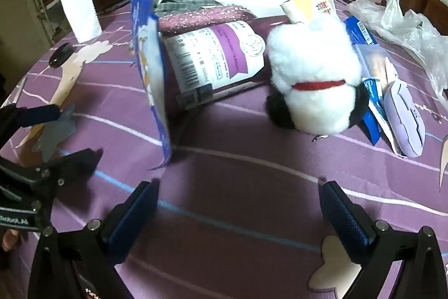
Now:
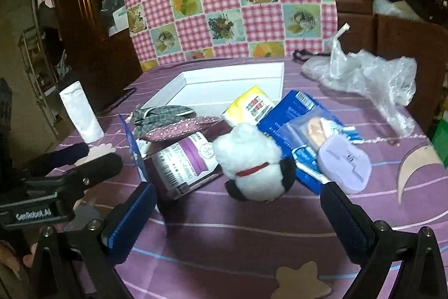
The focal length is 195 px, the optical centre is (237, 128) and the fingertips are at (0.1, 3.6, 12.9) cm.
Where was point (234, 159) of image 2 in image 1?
[302, 61]
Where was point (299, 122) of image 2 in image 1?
[366, 50]
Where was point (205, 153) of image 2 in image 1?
[250, 48]
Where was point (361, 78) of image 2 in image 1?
[418, 39]
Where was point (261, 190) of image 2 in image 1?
[324, 117]
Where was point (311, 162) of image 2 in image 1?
[375, 102]
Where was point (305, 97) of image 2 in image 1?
[364, 29]
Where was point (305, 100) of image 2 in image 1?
[365, 32]
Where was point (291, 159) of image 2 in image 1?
[364, 87]
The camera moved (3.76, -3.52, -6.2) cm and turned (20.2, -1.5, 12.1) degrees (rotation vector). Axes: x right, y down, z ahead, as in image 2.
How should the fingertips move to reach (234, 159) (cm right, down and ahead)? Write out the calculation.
In image 1: (302, 61)
Lens distortion: small
Without the rotation = (302, 61) rotated by (-20.2, 1.5, -12.1) degrees = (296, 120)
Parallax in x = 296 - 234 = 62 px
Pixels from centre = 296 - 237 = 59 px
Depth = (focal length * move right - pixels from centre * move ahead) / parallax = (195 * 3.76 - 59 * (-6.2)) / 62 = (733.2 - (-365.8)) / 62 = 1099 / 62 = 17.7 cm
Right of the camera = (x - centre x) * depth / focal length = (234 - 237) * 17.7 / 195 = -0.3 cm
Down from the camera = (y - centre y) * depth / focal length = (159 - 128) * 17.7 / 195 = 2.8 cm
Offset = (right, down, depth) - fingertips = (-0.3, 2.8, 17.7) - (0.1, 3.6, 12.9) = (-0.4, -0.8, 4.8) cm
If I closed now, would that point be between the fingertips? no
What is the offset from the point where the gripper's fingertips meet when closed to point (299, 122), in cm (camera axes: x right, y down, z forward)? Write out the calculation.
In image 1: (366, 50)
Lens distortion: too large to triangulate
Depth by eye ~ 21.9 cm
Right of the camera ~ 7.2 cm
Down from the camera ~ -0.7 cm
Offset = (right, down, depth) - fingertips = (7.2, -0.7, 21.9) - (0.1, 3.6, 12.9) = (7.1, -4.3, 9.0) cm
If I closed now, would that point be between the fingertips? no
